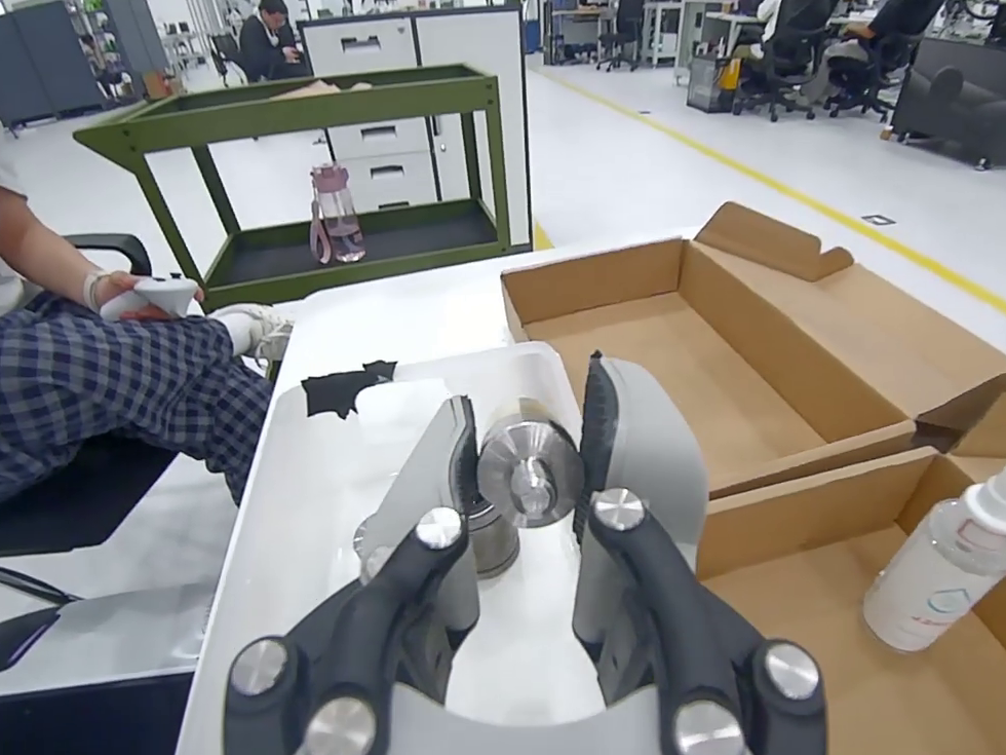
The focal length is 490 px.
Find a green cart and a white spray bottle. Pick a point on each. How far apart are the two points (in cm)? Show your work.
Green cart: at (365, 109), depth ≈ 84.4 cm
White spray bottle: at (945, 562), depth ≈ 21.1 cm
Offset in the image plane ≈ 75.8 cm
Depth offset = 84.4 − 21.1 = 63.3 cm
Straight-line distance = √(offset in the image plane² + depth offset²) = √(75.8² + 63.3²) = 98.8 cm
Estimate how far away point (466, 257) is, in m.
1.09
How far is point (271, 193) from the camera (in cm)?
287.7
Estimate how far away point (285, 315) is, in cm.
80.1
